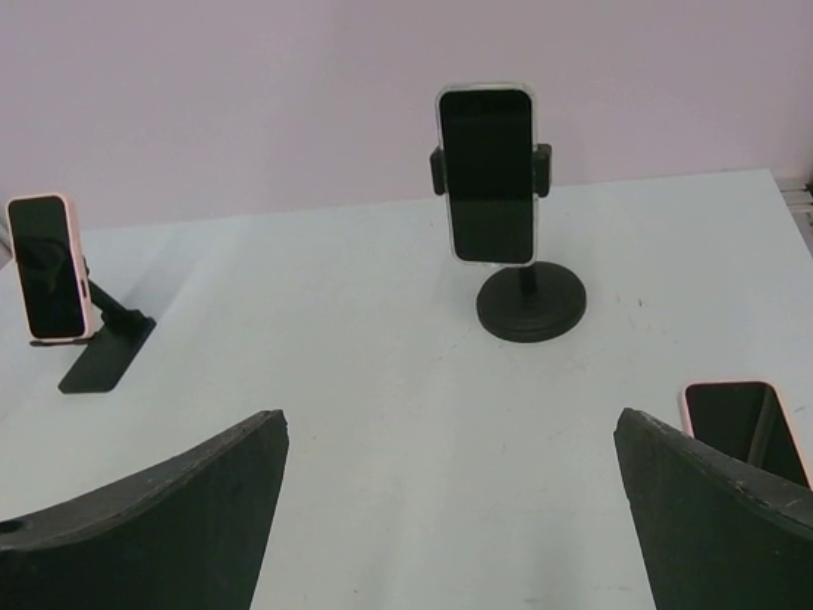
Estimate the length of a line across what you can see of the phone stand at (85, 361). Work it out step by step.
True span ~ 11.5 cm
Endpoints: (66, 393), (120, 306)
Apparent span = sqrt((120 - 66)**2 + (393 - 306)**2) = 102 px
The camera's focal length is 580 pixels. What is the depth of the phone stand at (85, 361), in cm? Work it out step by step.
Depth = focal length * true span / apparent span = 580 * 11.5 / 102 = 65.4 cm
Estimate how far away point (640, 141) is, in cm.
68.0
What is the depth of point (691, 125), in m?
0.66
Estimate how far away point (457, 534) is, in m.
0.43
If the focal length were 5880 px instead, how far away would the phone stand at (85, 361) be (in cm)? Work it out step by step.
Depth = focal length * true span / apparent span = 5880 * 11.5 / 102 = 662.9 cm
